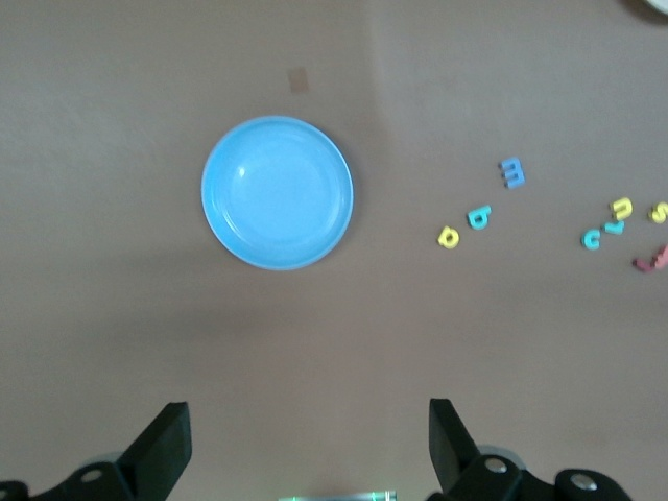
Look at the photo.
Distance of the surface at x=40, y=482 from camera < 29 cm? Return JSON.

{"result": false}

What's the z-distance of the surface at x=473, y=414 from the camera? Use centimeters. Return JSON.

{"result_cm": 62.9}

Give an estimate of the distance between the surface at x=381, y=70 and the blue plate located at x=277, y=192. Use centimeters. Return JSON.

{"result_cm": 20.9}

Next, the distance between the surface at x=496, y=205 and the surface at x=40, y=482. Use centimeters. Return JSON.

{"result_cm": 83.2}

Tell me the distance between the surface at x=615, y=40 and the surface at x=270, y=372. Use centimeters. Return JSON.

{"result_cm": 64.9}

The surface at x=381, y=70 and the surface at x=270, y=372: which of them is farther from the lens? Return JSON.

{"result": "surface at x=270, y=372"}

